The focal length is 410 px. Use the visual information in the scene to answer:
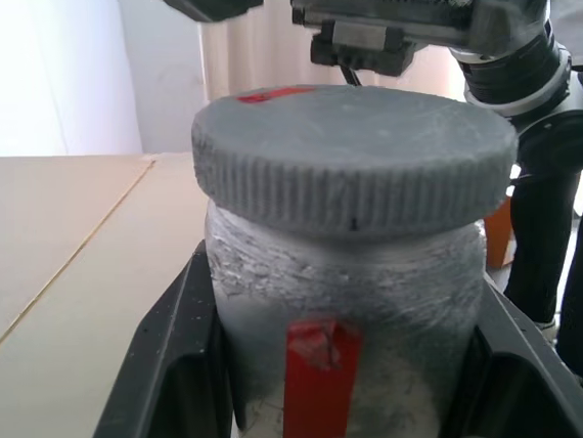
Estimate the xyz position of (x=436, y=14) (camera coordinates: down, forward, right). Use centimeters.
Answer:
(-5.7, 11.2, 4.1)

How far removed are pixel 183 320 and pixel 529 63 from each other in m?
0.266

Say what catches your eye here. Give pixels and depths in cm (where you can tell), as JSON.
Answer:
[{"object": "red tape strip", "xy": [321, 380]}, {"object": "ribbed grey lid", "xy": [353, 158]}, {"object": "jar", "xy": [348, 301], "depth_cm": 5.6}]

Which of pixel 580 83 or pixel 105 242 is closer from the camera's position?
pixel 580 83

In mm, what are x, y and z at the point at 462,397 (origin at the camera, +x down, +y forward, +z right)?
(29, 66, 28)

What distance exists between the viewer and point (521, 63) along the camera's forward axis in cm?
24.3

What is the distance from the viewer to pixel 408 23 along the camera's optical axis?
4.56 inches

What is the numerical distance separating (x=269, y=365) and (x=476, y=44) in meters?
0.105

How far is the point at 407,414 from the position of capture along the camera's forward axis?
63 mm

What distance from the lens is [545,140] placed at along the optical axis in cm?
28.1

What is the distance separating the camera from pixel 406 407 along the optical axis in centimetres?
6.3

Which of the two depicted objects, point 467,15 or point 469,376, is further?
point 467,15

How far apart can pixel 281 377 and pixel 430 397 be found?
24 millimetres

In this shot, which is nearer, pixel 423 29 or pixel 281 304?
pixel 281 304

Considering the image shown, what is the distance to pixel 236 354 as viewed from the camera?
64mm

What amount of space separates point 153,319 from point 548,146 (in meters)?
0.307

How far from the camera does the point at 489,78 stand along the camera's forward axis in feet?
0.828

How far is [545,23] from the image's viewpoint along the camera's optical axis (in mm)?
233
